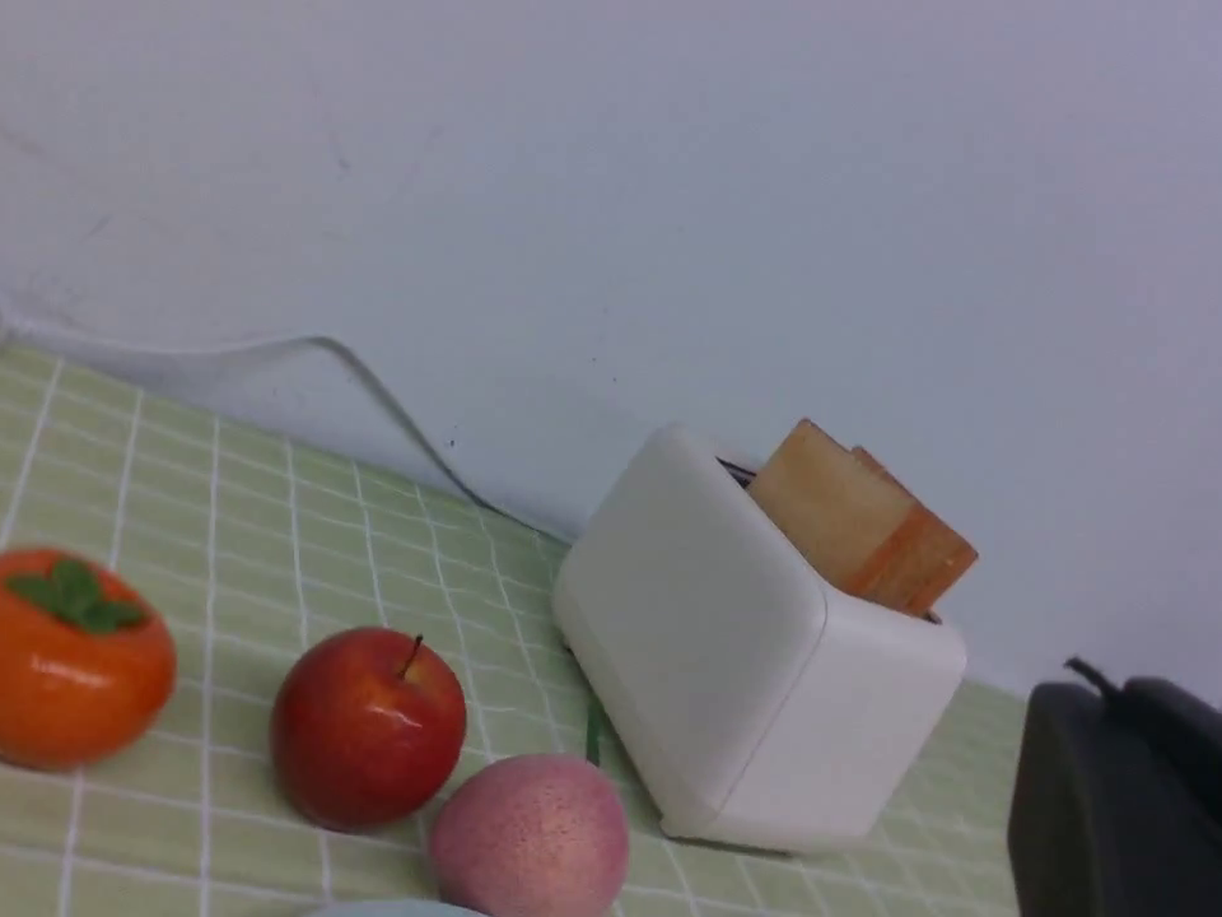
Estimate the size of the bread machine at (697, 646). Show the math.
Real size ≈ 24.1 cm
Opposite edges: (570, 551), (893, 792)
Size in pixels = √((893 - 570)² + (792 - 551)²) = 403 px
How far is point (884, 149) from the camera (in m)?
0.854
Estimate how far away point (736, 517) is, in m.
0.617
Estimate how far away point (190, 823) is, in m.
0.444
